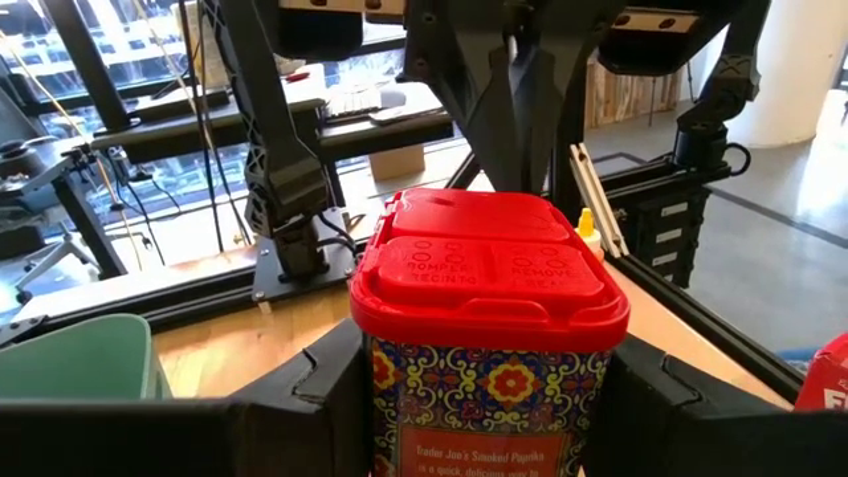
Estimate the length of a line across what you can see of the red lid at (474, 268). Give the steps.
Real span ≈ 4.3 cm
Edges: (362, 263), (608, 276)
Apparent span = √((608 - 362)² + (276 - 263)²) = 246 px
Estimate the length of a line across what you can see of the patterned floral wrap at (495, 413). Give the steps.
Real span ≈ 3.7 cm
Edges: (374, 406), (587, 419)
Apparent span = √((587 - 374)² + (419 - 406)²) = 213 px
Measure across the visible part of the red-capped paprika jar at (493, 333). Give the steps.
Real span ≈ 4.1 cm
Edges: (365, 333), (624, 333)
Apparent span = 624 - 365 = 259 px
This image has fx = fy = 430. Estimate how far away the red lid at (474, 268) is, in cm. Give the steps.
Distance from the camera = focal length × real span / apparent span = 430 × 4.3 / 246 = 7.5 cm
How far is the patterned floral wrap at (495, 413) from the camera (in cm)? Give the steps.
Distance from the camera = focal length × real span / apparent span = 430 × 3.7 / 213 = 7.5 cm
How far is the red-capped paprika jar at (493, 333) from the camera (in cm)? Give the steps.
Distance from the camera = focal length × real span / apparent span = 430 × 4.1 / 259 = 6.8 cm
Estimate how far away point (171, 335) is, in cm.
50.2
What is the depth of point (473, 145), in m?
0.158
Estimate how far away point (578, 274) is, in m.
0.074
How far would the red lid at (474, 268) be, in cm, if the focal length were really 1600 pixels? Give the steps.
Distance from the camera = focal length × real span / apparent span = 1600 × 4.3 / 246 = 28.0 cm
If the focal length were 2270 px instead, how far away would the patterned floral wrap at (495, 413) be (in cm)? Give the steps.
Distance from the camera = focal length × real span / apparent span = 2270 × 3.7 / 213 = 39.4 cm
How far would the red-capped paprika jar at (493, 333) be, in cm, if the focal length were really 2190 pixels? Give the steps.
Distance from the camera = focal length × real span / apparent span = 2190 × 4.1 / 259 = 34.7 cm
